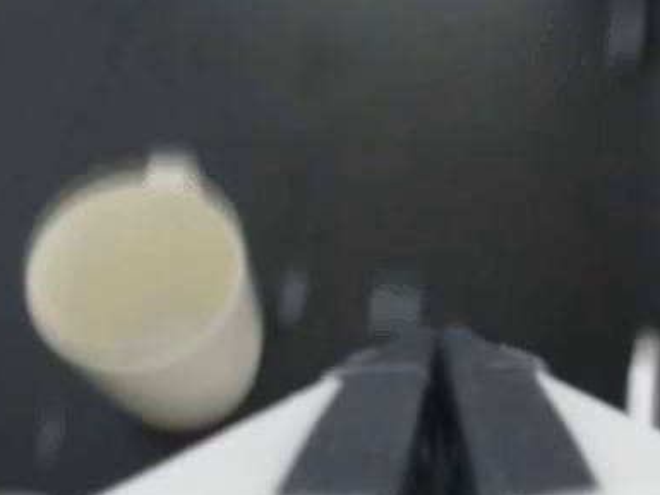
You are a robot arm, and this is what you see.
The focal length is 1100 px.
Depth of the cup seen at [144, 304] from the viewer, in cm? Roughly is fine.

42 centimeters.

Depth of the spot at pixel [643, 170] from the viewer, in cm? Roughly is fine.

44 centimeters.

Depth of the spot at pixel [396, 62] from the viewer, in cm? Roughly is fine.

48 centimeters.

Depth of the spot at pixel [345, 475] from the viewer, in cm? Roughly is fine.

7 centimeters.

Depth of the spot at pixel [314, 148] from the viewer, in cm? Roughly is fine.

47 centimeters.

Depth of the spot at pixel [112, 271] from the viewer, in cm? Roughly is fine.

40 centimeters.

